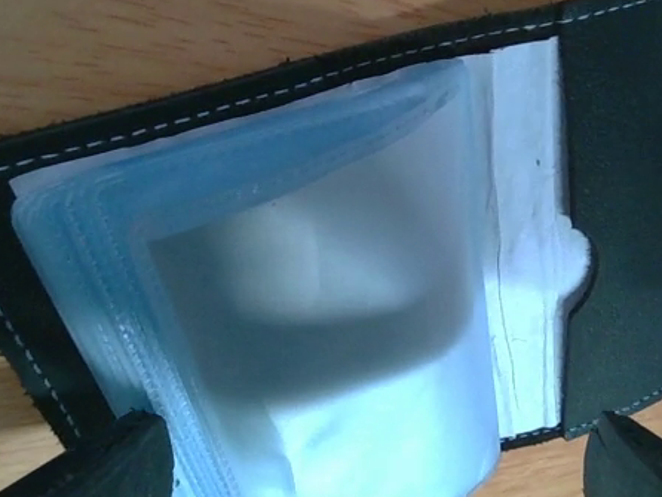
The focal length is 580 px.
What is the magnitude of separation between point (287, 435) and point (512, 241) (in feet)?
0.185

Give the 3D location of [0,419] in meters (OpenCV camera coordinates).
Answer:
(-0.055, 0.028, 0.100)

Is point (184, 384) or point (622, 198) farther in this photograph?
point (622, 198)

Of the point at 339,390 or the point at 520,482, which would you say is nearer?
the point at 339,390

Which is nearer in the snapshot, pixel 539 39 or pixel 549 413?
pixel 539 39

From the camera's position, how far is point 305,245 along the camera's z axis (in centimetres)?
8.6

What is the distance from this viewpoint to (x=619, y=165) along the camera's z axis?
0.113m

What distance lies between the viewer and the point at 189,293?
0.273 feet

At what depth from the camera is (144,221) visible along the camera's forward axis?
7.9 cm

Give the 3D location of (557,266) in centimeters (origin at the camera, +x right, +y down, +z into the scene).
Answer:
(4.8, 0.4, 11.9)

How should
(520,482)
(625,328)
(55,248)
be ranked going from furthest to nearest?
(520,482) → (625,328) → (55,248)

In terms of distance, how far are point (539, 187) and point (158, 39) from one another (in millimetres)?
71

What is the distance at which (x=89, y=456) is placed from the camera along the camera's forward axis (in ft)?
0.262

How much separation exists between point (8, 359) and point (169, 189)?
4.0cm

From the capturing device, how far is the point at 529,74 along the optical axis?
0.320ft

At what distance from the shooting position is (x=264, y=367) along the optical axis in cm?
9.1

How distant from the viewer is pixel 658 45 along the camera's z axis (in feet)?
0.345

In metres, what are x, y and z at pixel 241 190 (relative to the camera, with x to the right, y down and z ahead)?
(-0.012, -0.008, 0.081)

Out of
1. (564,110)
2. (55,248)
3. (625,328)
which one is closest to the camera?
(55,248)

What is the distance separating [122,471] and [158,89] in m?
0.055

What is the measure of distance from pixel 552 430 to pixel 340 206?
0.306 ft

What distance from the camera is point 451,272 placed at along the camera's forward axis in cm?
10.3
